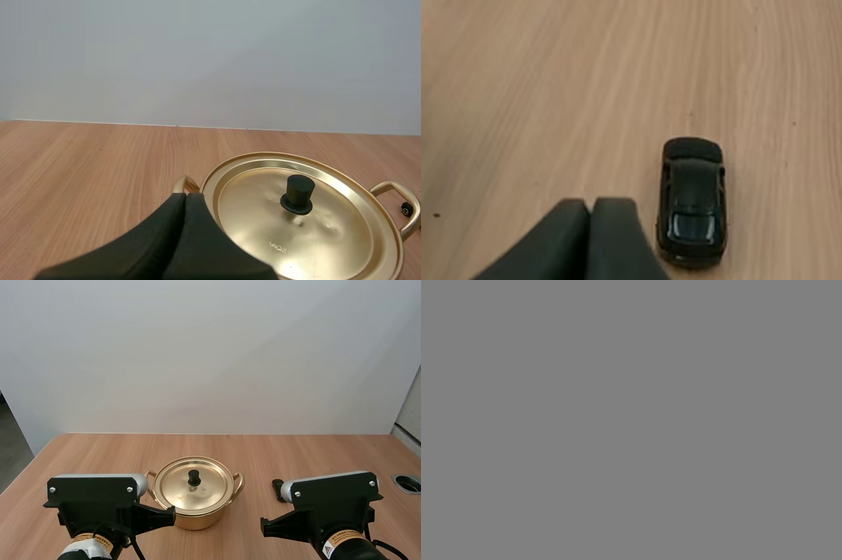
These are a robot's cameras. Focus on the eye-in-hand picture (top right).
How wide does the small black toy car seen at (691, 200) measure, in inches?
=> 1.0 in
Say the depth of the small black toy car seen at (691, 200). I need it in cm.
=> 26.0 cm
